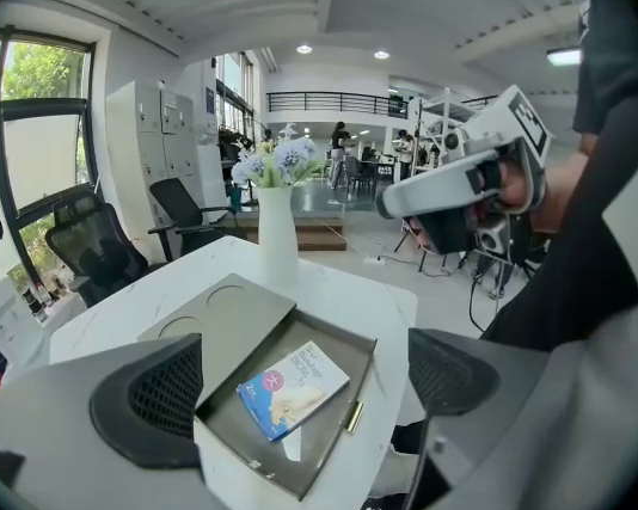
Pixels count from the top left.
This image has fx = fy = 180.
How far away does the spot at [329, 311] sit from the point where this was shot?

~37.2 cm.

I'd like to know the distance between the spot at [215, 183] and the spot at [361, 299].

~258.5 cm.

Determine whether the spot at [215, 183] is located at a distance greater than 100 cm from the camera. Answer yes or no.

Yes.

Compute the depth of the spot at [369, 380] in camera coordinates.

~24.4 cm.

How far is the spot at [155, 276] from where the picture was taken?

~43.0 cm.

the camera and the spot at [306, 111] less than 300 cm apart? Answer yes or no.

No.

